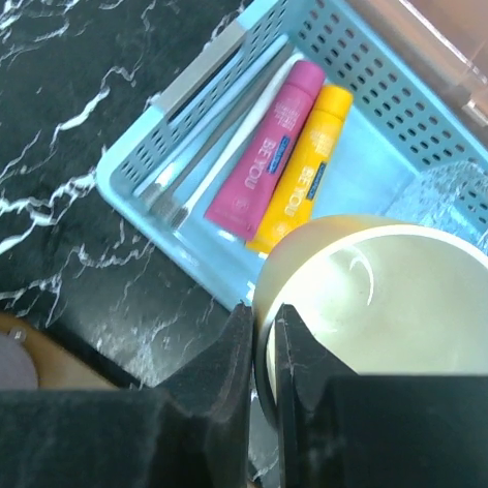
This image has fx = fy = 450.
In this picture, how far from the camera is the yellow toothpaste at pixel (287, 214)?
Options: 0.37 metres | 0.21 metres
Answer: 0.37 metres
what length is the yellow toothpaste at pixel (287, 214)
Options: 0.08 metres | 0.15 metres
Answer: 0.15 metres
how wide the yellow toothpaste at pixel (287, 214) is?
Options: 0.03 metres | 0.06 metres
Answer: 0.03 metres
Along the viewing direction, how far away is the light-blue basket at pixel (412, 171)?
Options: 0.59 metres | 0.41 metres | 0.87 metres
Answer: 0.41 metres
